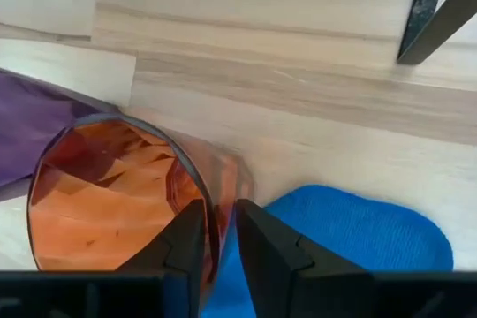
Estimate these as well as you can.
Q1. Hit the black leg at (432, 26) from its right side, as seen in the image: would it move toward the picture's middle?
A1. Yes.

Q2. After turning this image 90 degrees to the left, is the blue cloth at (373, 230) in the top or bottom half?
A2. Top.

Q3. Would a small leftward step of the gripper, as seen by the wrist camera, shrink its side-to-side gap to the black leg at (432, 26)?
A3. No.

